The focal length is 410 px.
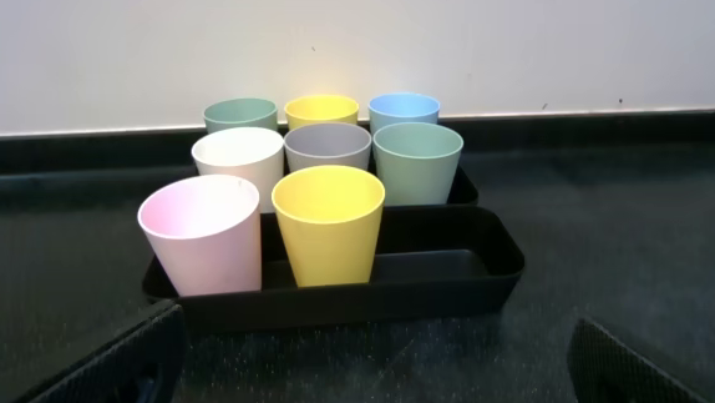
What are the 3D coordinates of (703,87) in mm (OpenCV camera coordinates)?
(443, -145, 518)

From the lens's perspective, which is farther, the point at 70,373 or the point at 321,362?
the point at 321,362

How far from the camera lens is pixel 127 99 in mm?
443

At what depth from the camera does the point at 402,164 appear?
0.32 meters

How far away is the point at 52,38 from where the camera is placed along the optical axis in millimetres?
408

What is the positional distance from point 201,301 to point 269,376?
64mm

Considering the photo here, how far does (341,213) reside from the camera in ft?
1.00

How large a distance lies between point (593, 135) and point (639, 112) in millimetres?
66

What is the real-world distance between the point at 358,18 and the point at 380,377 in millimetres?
350

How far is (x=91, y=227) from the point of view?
380 millimetres

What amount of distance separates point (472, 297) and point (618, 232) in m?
0.20

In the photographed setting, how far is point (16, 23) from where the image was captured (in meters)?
0.40

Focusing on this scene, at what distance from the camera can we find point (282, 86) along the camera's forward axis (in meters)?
0.45

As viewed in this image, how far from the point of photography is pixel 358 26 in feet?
1.41

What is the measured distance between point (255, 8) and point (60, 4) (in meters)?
0.19

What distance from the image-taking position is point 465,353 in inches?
10.44

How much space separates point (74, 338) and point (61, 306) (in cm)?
4.1

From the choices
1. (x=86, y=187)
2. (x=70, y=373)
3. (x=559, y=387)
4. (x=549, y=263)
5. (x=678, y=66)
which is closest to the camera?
(x=70, y=373)

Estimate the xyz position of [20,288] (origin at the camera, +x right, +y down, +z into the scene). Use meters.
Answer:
(-0.266, 0.069, 0.313)

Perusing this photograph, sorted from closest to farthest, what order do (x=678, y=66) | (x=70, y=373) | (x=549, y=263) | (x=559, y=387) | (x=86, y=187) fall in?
1. (x=70, y=373)
2. (x=559, y=387)
3. (x=549, y=263)
4. (x=86, y=187)
5. (x=678, y=66)

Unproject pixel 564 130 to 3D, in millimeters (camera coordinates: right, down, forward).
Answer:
(261, -89, 509)

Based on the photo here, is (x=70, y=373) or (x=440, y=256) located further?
(x=440, y=256)

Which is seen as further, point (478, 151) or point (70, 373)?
point (478, 151)
